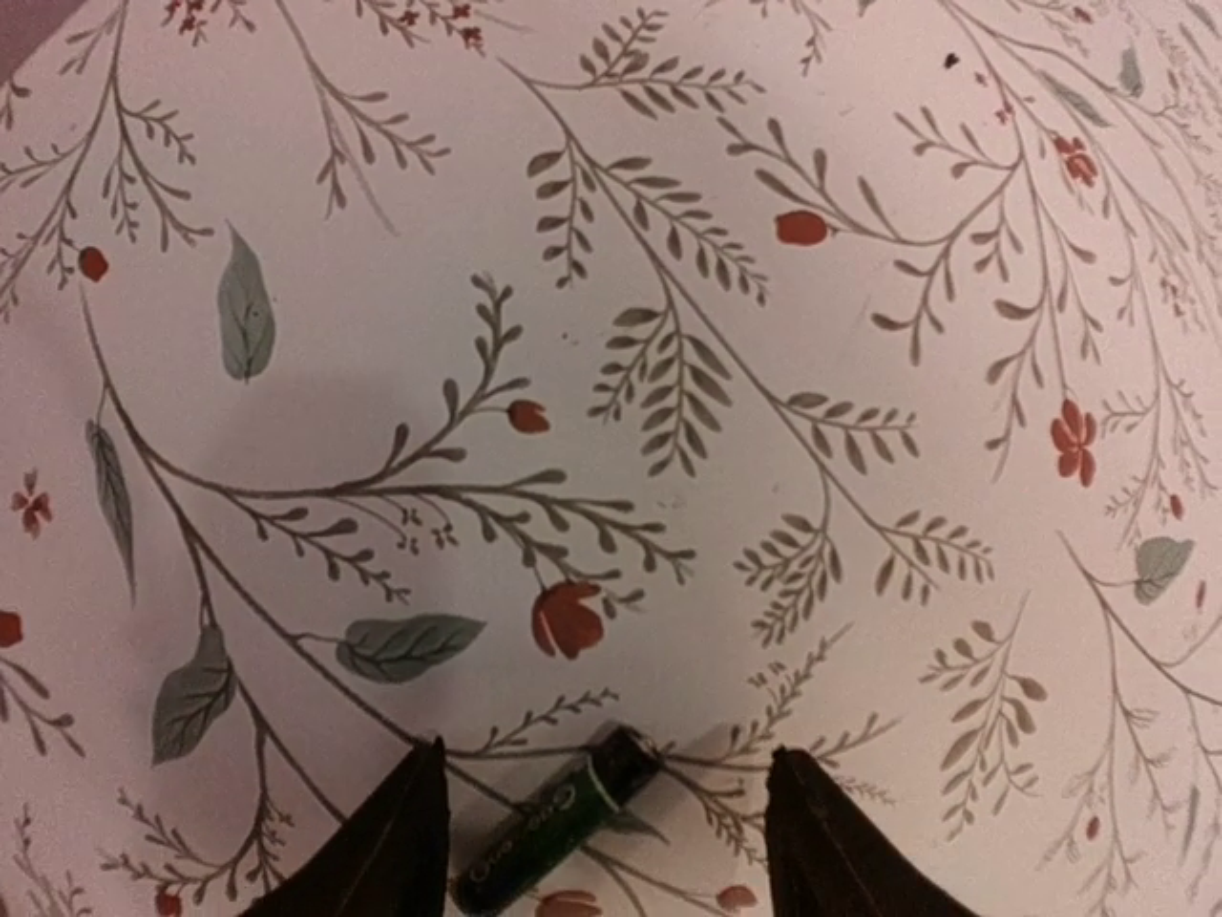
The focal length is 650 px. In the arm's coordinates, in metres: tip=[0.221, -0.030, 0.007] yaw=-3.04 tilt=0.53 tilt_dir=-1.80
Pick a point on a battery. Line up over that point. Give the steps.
Battery: pixel (579, 801)
Where the gripper would land: (606, 775)
Offset right in the picture ≈ -0.004 m
Offset up in the picture ≈ -0.005 m
Picture right, in the arm's axes = (cos(yaw), sin(yaw)) = (cos(-3.04), sin(-3.04)) = (-0.995, -0.101)
Picture up, in the arm's axes = (-sin(yaw), cos(yaw)) = (0.101, -0.995)
Move = offset right × picture right + offset up × picture up = -0.004 × (-0.995, -0.101) + (-0.005) × (0.101, -0.995) = (0.003, 0.005) m
Target = tip + move = (0.221, -0.030) + (0.003, 0.005) = (0.224, -0.025) m
Length of the move = √(0.003² + 0.005²) = 0.006 m
Lined up before moving (within 0.02 m)? 0.006 < 0.02, so yes
